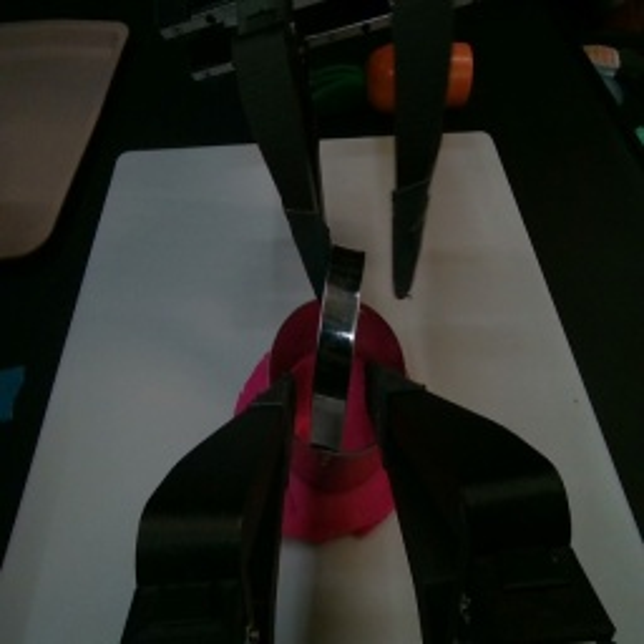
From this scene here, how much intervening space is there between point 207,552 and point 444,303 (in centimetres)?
20.1

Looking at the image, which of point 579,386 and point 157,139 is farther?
point 157,139

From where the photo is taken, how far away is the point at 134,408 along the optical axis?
21.4 cm

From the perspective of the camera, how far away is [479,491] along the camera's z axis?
0.240 feet

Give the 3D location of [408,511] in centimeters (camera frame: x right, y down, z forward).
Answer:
(2.5, 4.0, 11.2)

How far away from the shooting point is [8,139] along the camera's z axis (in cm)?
30.9

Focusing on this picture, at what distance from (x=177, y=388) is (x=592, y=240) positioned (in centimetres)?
27.3

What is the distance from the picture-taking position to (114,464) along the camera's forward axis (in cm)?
20.0

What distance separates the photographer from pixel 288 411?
4.81 inches

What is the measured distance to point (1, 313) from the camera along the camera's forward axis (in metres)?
0.241

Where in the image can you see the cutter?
[335, 335]

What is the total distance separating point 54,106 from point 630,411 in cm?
44.7

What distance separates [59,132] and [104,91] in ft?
0.162

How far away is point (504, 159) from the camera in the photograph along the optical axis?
295mm

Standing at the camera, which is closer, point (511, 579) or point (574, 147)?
point (511, 579)

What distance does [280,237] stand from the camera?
10.45 inches

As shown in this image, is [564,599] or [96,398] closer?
[564,599]

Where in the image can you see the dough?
[328, 466]

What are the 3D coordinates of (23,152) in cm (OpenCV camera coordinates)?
(-23.2, -10.0, 30.3)
